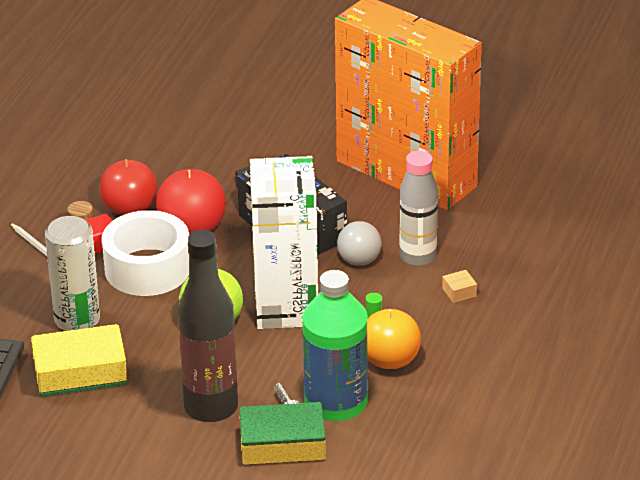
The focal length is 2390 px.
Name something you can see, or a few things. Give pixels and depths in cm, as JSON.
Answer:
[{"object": "bottle", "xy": [207, 335], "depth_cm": 254.3}]

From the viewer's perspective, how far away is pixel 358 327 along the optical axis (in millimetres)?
2553

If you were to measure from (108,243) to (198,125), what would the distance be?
1.063 ft

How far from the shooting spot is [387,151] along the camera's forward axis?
9.613 feet

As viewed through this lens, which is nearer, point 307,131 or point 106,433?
point 106,433

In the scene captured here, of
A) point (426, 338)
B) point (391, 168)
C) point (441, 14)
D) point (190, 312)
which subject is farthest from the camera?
point (441, 14)

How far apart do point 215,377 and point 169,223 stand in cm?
30.5

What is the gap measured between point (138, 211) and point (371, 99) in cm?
31.5

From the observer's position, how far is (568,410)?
2.62m

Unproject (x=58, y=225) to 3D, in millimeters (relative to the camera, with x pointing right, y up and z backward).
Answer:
(-293, 16, -2683)

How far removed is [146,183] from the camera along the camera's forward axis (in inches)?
113.55

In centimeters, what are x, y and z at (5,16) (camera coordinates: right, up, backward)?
(-43.1, 30.7, -328.1)

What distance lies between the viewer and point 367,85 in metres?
2.89

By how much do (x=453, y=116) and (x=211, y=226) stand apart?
0.32m

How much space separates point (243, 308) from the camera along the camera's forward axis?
9.098 ft

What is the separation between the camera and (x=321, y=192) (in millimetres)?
2846

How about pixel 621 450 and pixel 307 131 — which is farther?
pixel 307 131

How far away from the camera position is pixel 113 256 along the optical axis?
9.108 ft
